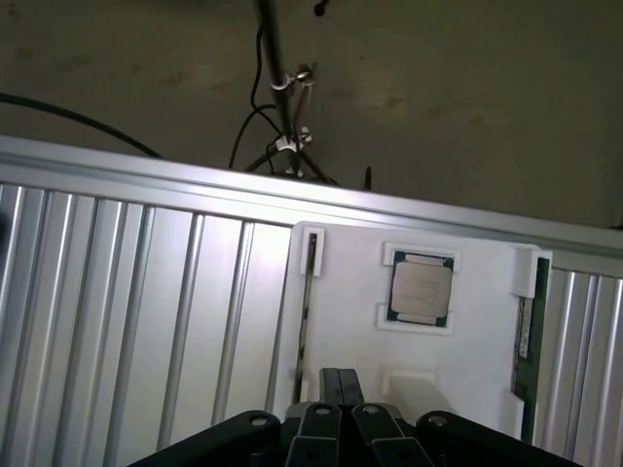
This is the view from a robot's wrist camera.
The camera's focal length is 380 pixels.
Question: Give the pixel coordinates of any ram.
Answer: <526, 336>

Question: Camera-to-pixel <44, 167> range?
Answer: Looks like 29.9 centimetres.

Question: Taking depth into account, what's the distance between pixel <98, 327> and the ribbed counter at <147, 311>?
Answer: Straight line: 4.0 centimetres.

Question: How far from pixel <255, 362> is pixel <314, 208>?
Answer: roughly 12.9 centimetres

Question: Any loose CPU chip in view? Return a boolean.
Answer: true

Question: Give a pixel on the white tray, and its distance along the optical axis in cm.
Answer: <346, 282>, 29.3 centimetres

